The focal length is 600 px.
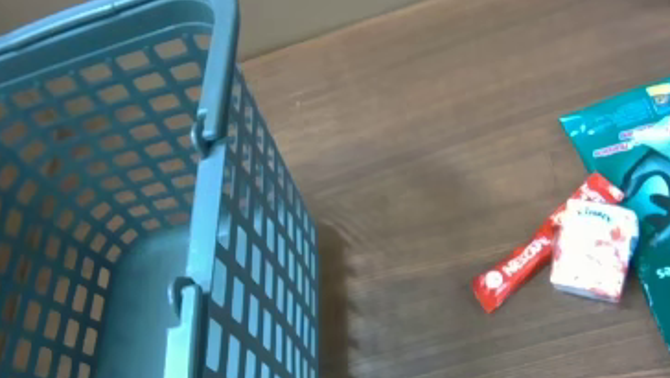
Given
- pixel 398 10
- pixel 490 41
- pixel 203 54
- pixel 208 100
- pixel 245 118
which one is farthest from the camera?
pixel 398 10

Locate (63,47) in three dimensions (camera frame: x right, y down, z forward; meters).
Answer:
(-0.209, -0.108, 0.473)

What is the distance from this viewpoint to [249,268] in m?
0.37

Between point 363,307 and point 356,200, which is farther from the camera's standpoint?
point 356,200

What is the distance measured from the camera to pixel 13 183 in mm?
542

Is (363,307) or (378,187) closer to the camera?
(363,307)

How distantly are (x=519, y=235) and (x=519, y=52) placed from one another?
0.23m

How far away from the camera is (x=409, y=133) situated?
65.1cm

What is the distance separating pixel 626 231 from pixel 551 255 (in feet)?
0.21

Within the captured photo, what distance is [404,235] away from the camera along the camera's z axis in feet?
1.90

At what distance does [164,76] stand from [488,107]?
1.081 ft

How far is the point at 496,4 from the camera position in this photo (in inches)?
28.24

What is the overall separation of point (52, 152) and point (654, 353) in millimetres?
537

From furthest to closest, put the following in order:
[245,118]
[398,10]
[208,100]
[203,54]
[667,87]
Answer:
1. [398,10]
2. [667,87]
3. [203,54]
4. [245,118]
5. [208,100]

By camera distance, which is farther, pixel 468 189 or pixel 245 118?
pixel 468 189

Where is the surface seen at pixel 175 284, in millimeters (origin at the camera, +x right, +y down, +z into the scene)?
(-76, 46, 283)

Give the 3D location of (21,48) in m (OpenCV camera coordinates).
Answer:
(-0.242, -0.107, 0.474)

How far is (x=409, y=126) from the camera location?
0.66m

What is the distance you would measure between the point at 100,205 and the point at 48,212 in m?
0.05

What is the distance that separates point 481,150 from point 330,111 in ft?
0.64

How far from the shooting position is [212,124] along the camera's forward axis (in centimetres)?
33.6

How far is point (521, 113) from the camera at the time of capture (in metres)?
0.61

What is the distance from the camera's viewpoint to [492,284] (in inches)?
19.95
